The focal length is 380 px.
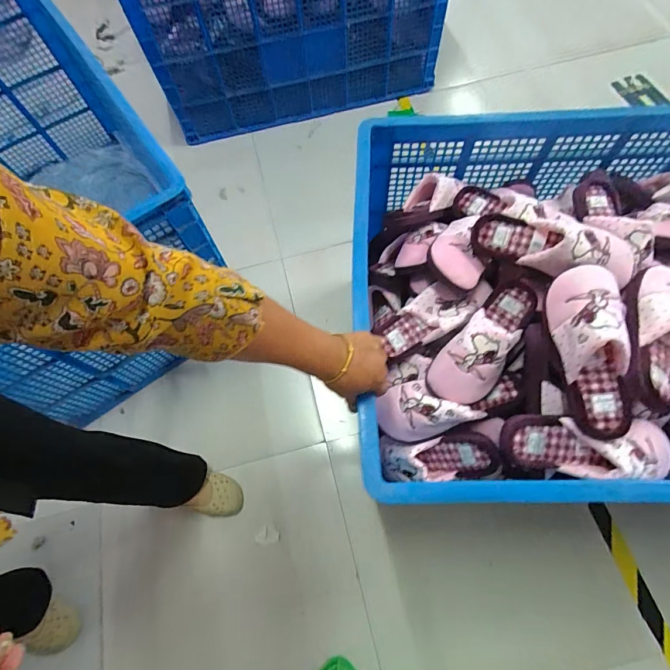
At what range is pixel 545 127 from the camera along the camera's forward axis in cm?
71.2

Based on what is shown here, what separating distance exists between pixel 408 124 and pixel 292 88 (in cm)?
81.6

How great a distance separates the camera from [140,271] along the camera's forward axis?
267 millimetres

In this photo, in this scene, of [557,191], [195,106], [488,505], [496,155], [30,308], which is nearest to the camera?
[30,308]

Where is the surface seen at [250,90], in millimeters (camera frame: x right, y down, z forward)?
(-285, -829, 1286)

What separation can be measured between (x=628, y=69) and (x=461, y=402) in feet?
5.561

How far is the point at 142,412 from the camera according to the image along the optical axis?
106.3 centimetres

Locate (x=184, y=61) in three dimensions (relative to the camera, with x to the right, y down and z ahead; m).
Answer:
(-0.446, -0.812, 1.127)

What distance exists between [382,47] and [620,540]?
5.297 ft

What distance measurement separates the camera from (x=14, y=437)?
556 mm

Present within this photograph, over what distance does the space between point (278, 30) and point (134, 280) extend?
1263 mm

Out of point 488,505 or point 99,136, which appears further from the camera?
point 99,136

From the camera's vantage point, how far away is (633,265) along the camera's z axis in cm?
59.6

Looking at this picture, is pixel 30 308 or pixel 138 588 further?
pixel 138 588

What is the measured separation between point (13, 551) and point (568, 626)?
123.2 cm

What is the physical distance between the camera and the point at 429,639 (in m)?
0.842

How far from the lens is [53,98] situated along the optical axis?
117.8 centimetres

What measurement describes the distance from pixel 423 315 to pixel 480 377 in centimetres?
15.3

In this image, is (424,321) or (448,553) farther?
(448,553)

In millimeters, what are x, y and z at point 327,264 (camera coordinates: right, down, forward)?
(-23, -223, 1201)

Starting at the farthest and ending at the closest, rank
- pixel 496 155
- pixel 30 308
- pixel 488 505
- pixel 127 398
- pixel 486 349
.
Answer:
pixel 127 398 → pixel 488 505 → pixel 496 155 → pixel 486 349 → pixel 30 308

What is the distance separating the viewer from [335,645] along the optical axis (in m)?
0.861

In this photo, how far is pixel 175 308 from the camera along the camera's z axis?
0.979ft
